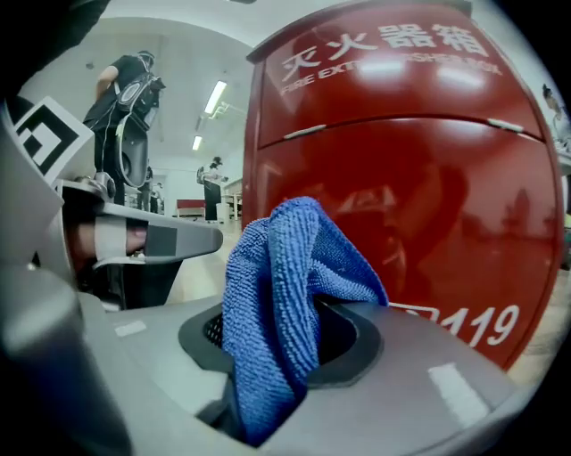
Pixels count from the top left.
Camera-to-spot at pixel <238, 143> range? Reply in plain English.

The scene depth at the spot at pixel <238, 143> is 4.46 meters.

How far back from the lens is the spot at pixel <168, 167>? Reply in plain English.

By my estimate, the spot at pixel <168, 167> is 4.64 meters from the camera.

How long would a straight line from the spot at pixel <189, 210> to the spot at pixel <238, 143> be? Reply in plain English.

Between the spot at pixel <189, 210> and the spot at pixel <238, 143>, the distance is 3.50 meters.

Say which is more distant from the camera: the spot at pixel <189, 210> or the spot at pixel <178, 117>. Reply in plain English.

For the spot at pixel <189, 210> versus the spot at pixel <178, 117>, the deeper object is the spot at pixel <189, 210>.

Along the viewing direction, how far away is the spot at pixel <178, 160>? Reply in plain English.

The scene depth at the spot at pixel <178, 160> is 5.04 meters.

